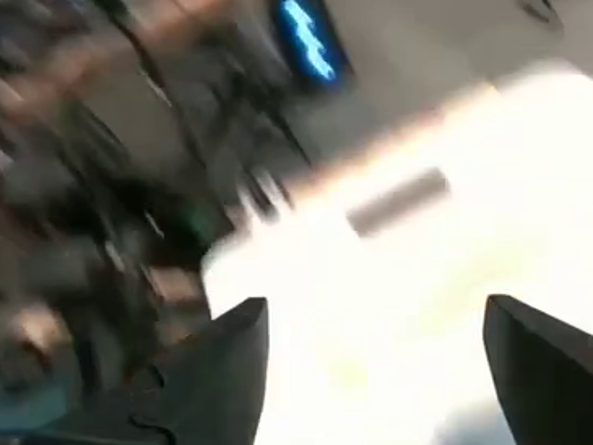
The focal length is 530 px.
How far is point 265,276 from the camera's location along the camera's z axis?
38.8 centimetres

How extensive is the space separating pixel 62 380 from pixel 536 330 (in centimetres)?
38.2

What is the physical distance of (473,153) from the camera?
0.40 m

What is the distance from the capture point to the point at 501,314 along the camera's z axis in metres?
0.10

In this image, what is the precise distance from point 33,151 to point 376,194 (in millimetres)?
256

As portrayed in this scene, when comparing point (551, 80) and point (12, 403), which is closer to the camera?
point (551, 80)

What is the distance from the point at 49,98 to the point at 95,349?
1329mm

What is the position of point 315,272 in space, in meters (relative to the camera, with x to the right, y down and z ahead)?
(0.015, 0.037, 0.398)

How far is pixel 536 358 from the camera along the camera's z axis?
0.08m

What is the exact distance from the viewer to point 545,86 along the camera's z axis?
38.2 centimetres

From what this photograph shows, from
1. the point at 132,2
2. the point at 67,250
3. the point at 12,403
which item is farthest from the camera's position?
the point at 132,2

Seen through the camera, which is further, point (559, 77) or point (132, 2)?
point (132, 2)

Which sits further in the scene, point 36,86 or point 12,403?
point 36,86

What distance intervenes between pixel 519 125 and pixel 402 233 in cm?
12.1

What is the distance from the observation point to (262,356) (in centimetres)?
9.7

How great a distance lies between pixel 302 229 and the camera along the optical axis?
1.327 feet

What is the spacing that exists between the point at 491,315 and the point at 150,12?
5.167ft

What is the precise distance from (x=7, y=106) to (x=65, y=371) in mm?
1367

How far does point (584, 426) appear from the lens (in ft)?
0.23

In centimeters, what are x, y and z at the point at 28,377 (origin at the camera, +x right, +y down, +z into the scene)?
(-20.5, 12.0, 41.8)

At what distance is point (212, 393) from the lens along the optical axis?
71 mm

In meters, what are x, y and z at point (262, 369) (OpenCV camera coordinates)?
(-0.006, 0.027, 0.097)

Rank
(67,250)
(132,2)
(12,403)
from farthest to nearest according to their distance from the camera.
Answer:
(132,2), (12,403), (67,250)
